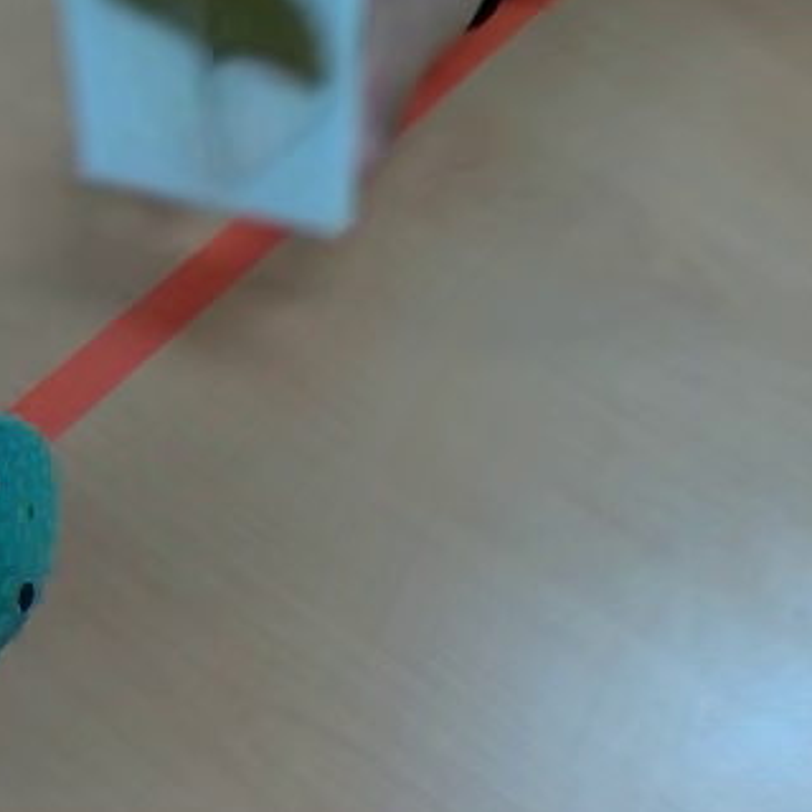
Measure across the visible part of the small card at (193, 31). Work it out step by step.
Physical span: about 8.5 cm
Edges: (62, 25), (361, 40)
Span in the image = sqrt((361 - 62)^2 + (40 - 25)^2) = 299 px
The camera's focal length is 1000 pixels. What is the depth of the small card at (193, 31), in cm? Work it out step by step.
Distance = focal length * physical span / span in the image = 1000 * 8.5 / 299 = 28.4 cm
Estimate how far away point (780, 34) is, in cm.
52.4
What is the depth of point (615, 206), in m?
0.43
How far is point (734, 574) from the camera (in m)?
0.34
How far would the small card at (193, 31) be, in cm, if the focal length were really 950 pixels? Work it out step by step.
Distance = focal length * physical span / span in the image = 950 * 8.5 / 299 = 27.0 cm
